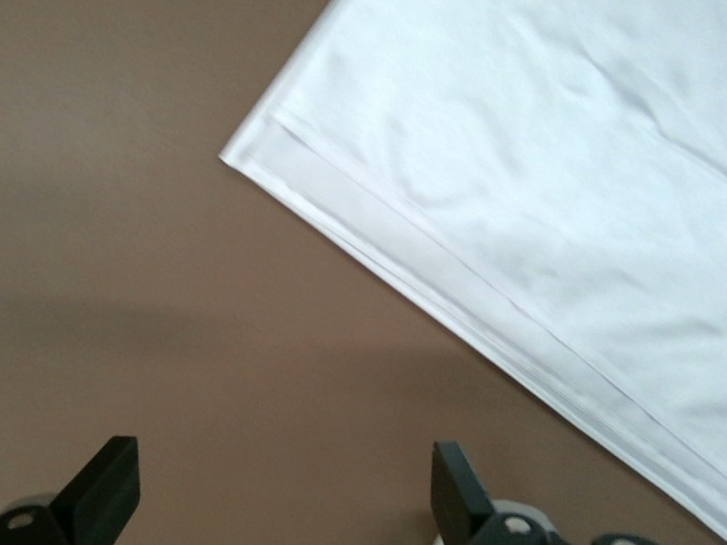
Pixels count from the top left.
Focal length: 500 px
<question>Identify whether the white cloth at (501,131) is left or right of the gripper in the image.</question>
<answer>right</answer>
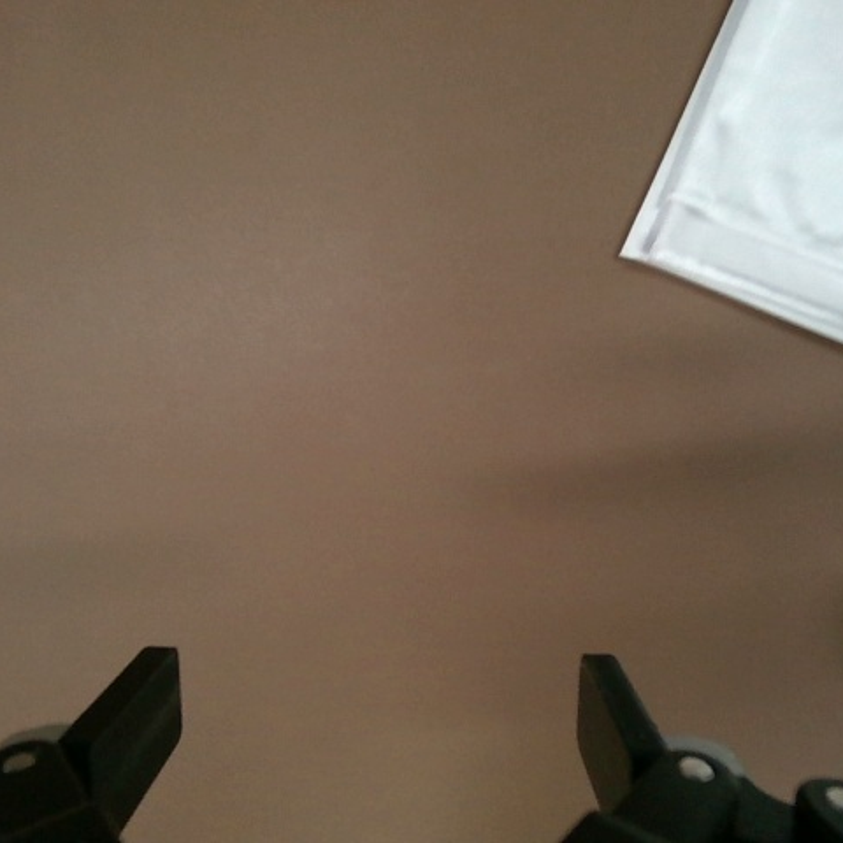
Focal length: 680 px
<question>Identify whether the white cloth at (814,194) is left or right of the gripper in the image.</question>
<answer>right</answer>
